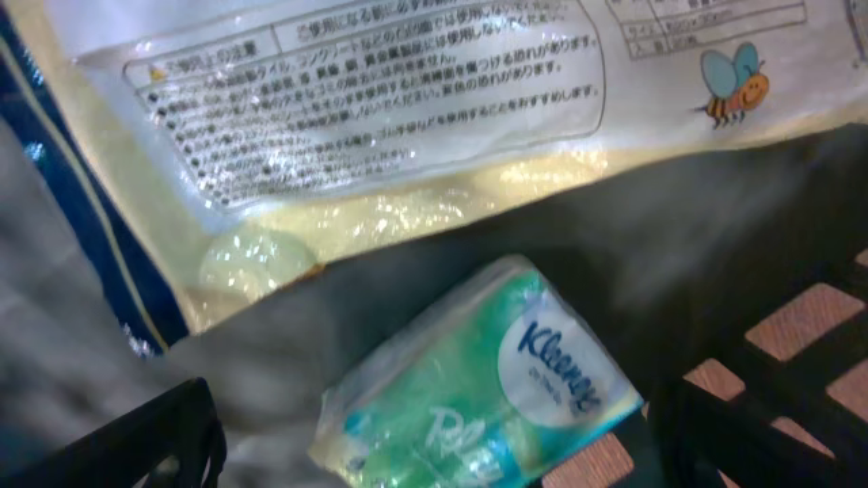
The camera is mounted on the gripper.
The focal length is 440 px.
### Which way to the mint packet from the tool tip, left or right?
right

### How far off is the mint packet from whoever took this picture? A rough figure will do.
roughly 0.10 m

